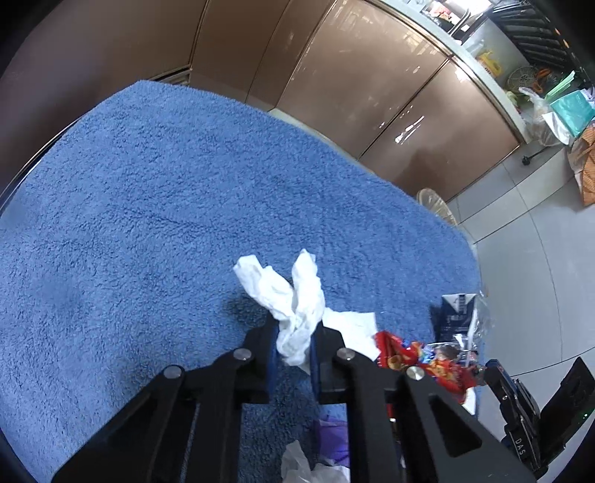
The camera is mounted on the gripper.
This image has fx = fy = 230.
> Where along the depth axis is the point at 272,423, counting from the camera? Give it in inches. Return JSON.
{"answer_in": 4.2}
> From where this photo was taken, how far away is the point at 425,250? Give it in inches. Return JSON.
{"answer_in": 9.1}
> Ranking the point at 119,163 and the point at 481,240 by distance from the camera, which comes out farther? Return JSON.
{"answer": "point at 481,240"}
> Depth reading at the point at 227,302? Give it in inches. Return JSON.
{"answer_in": 5.1}
> What's the camera's distance to the point at 251,278? Give it in inches. Return JSON.
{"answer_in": 4.4}
> What depth does the camera see the point at 184,282 at? Give it in inches. Return JSON.
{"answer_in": 4.8}
